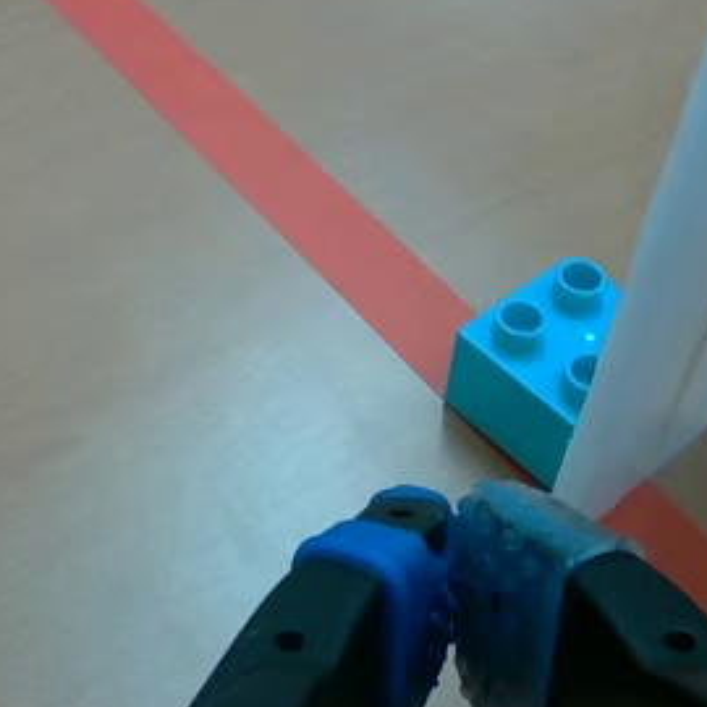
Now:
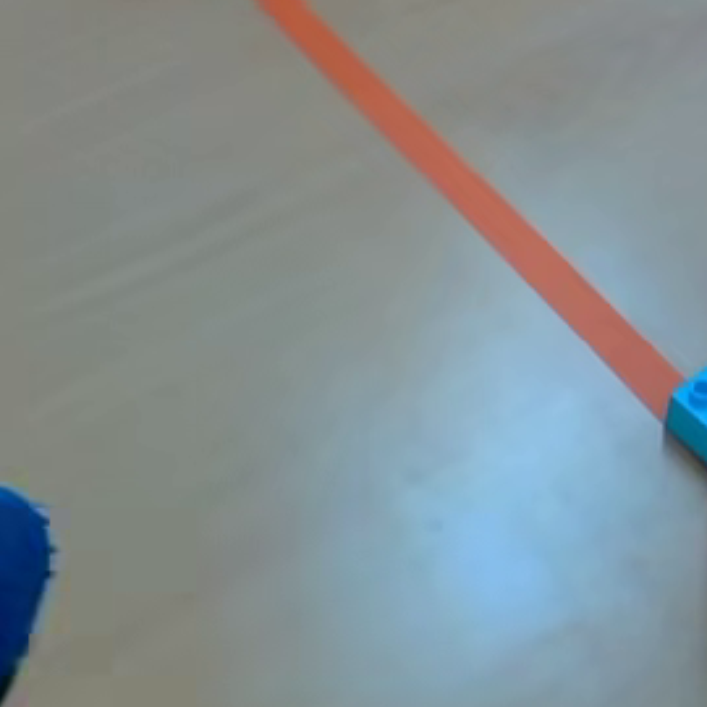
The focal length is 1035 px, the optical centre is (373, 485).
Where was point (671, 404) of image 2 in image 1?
[459, 350]
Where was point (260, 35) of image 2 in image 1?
out of view
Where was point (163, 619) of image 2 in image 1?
out of view
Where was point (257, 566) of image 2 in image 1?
out of view
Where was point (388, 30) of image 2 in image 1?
out of view
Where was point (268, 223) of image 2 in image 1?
out of view
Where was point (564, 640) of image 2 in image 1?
out of view
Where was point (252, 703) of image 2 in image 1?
out of view
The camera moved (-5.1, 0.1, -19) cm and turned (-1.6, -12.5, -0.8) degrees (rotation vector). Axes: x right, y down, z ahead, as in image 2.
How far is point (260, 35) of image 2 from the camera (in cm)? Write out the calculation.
Same point in image 1: out of view, so can't triangulate
Estimated depth ≈ 50.4 cm
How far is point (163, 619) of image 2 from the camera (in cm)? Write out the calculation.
Same point in image 1: out of view, so can't triangulate
Estimated depth ≈ 35.9 cm
